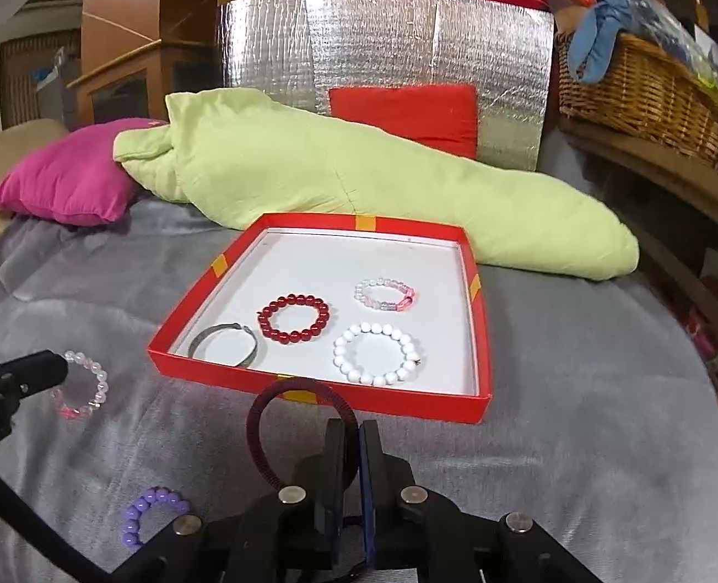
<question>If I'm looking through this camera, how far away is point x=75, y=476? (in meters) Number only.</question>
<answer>0.153</answer>
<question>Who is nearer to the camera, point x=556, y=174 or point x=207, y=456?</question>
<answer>point x=207, y=456</answer>
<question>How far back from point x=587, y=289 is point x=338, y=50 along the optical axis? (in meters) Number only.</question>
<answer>0.424</answer>
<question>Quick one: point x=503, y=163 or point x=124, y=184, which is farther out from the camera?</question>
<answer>point x=503, y=163</answer>
